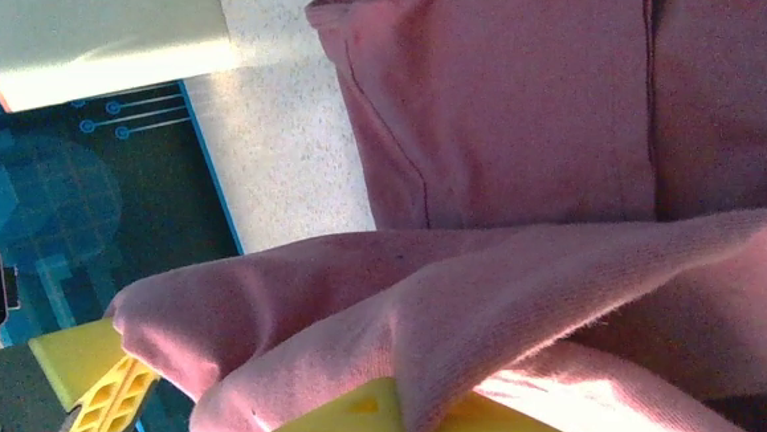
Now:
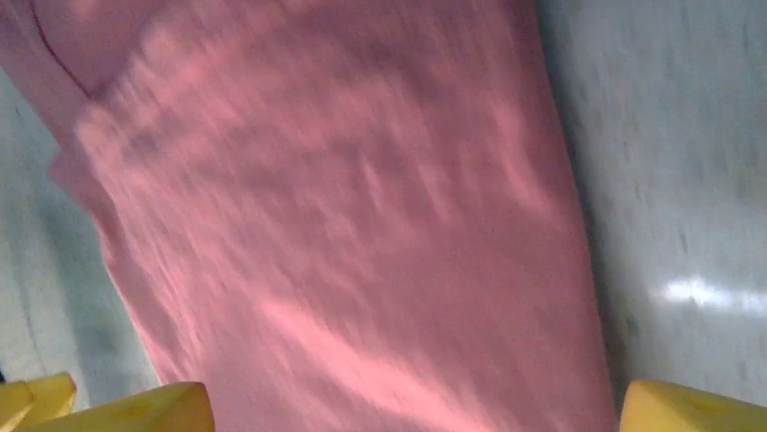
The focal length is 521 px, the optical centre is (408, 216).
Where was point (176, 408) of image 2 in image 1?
on the gripper
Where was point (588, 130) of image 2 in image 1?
out of view
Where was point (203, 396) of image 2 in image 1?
on the gripper
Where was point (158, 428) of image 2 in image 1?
on the gripper
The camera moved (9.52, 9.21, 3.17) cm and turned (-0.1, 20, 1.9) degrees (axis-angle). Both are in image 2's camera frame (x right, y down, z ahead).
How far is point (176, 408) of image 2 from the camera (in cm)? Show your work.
Same point in image 1: it moves with the camera, so can't triangulate
Depth ≈ 8.1 cm
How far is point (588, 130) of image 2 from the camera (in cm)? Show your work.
Same point in image 1: out of view, so can't triangulate
Depth ≈ 13.5 cm
